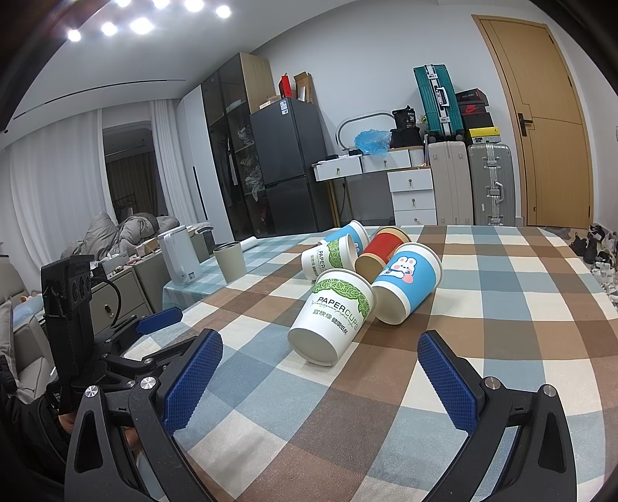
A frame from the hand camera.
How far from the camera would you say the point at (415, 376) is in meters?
0.19

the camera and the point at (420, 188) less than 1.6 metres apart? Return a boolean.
false

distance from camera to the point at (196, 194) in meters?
3.81

